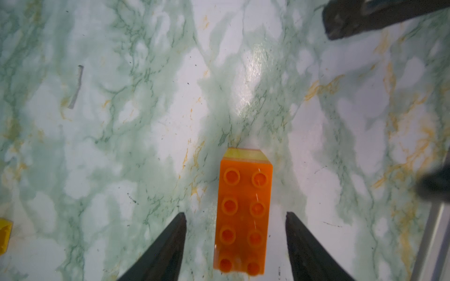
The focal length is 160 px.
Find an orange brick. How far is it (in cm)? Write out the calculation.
Location: (246, 166)
Opposite edges: (217, 210), (268, 213)
Apparent span = √((268 - 217)² + (213 - 210)²) = 51 px
Real span ≈ 2.9 cm
Depth = focal length × real span / apparent span = 160 × 2.9 / 51 = 9.1 cm
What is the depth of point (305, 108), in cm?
14.5
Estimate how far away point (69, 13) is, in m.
0.15
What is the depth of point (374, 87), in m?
0.14
